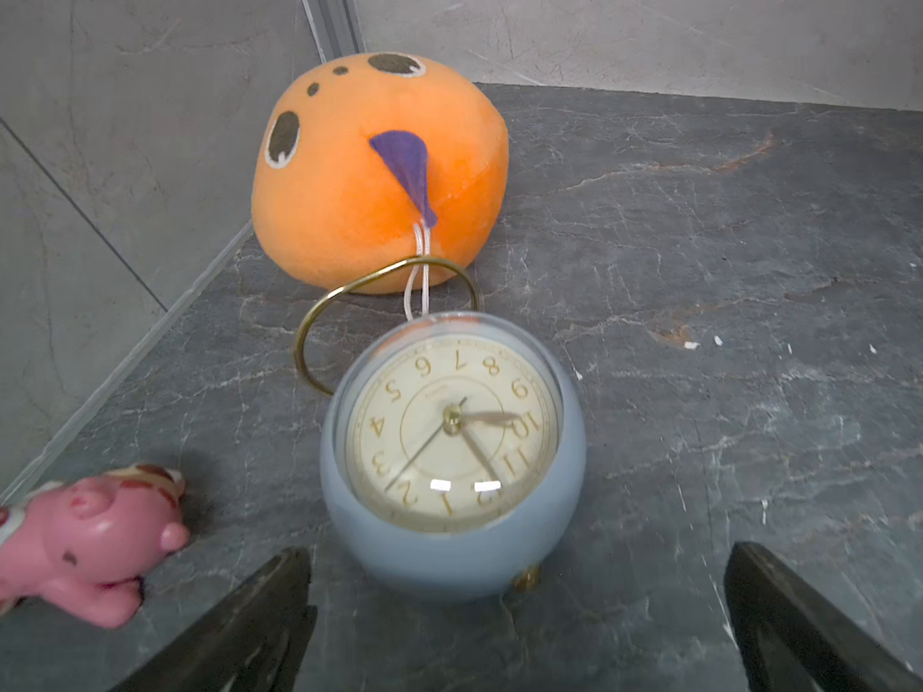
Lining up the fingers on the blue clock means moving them two centimetres left and zero centimetres up.
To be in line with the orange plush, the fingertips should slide five centimetres left.
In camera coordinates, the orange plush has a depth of sixteen centimetres.
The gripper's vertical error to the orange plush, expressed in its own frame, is seven centimetres up.
